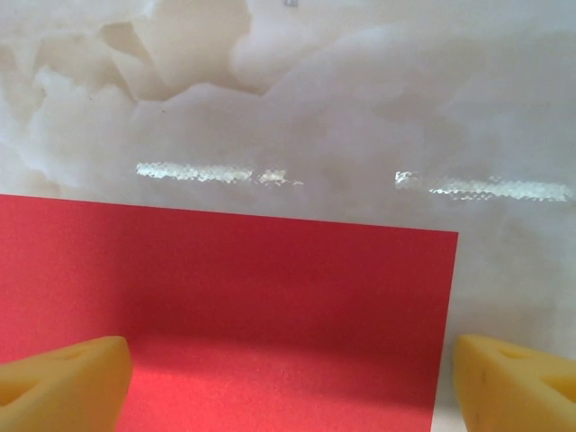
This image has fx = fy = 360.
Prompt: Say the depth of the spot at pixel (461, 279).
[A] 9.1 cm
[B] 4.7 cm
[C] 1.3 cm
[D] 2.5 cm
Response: [A]

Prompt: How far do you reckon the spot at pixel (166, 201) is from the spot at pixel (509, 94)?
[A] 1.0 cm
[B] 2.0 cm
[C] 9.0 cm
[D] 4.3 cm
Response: [C]

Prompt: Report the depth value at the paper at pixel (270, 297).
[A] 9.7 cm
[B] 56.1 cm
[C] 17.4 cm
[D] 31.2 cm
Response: [A]

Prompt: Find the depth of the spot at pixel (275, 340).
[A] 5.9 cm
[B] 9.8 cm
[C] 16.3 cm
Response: [B]

